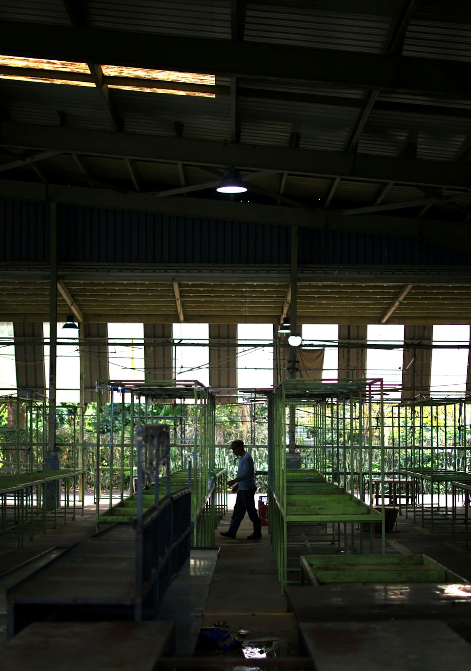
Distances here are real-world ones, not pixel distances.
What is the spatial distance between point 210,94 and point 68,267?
26.4 feet

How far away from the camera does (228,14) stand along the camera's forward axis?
10062 millimetres

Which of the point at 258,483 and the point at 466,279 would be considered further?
the point at 258,483

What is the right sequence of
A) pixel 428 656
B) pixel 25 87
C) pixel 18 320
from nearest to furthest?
pixel 428 656, pixel 25 87, pixel 18 320

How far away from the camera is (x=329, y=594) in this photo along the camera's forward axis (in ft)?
16.8

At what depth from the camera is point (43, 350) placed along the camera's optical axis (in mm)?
24031

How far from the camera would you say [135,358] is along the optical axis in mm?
23750

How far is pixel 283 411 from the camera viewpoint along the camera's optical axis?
10.1 m

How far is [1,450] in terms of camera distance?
691 inches

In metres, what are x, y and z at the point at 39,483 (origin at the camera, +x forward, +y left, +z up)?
(14.22, 3.67, -2.79)

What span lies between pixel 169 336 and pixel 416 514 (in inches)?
374

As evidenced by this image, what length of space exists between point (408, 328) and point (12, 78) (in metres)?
15.3

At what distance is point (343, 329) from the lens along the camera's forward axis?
79.5 feet

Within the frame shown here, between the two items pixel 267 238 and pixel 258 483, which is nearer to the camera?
pixel 267 238

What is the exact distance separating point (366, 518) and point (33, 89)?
9758mm

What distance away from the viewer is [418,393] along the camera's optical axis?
23453 mm

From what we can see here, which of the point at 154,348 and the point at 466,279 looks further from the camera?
the point at 154,348

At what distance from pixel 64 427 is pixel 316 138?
54.2 feet

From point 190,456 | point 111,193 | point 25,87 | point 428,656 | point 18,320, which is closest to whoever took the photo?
point 428,656

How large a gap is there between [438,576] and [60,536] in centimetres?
1017

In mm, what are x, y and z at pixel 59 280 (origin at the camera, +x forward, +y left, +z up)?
(19703, 4576, 1421)

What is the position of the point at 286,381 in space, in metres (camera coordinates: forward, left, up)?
(9.35, -0.63, -0.56)

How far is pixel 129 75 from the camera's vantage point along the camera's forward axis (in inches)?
476
